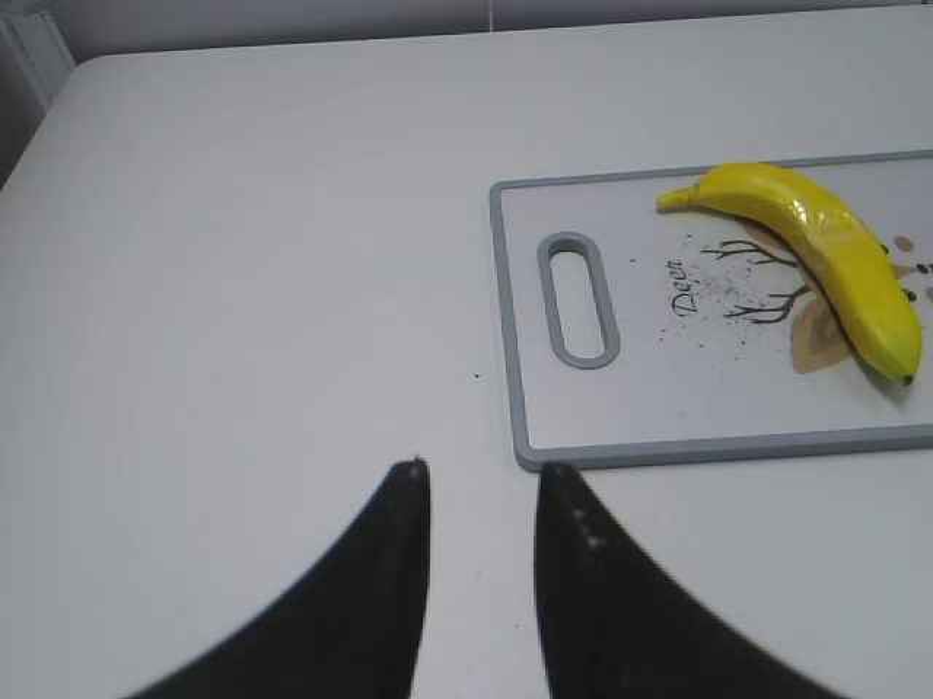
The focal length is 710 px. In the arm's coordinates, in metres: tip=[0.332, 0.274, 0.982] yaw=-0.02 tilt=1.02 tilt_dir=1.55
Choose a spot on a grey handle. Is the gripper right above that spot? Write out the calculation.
Grey handle: pixel (564, 241)
Spot straight below the gripper: below the picture
Offset right in the picture ≈ 0.056 m
Offset up in the picture ≈ 0.284 m
Picture right, in the arm's axes = (cos(yaw), sin(yaw)) = (cos(-0.02), sin(-0.02)) = (1.000, -0.020)
Picture up, in the arm's axes = (-sin(yaw), cos(yaw)) = (0.020, 1.000)
Move = offset right × picture right + offset up × picture up = 0.056 × (1.000, -0.020) + 0.284 × (0.020, 1.000) = (0.062, 0.283) m
Goal = tip + move = (0.332, 0.274) + (0.062, 0.283) = (0.394, 0.557) m
Distance to move = √(0.062² + 0.283²) = 0.290 m
Lined up (within 0.02 m)? 0.290 ≥ 0.02, so no
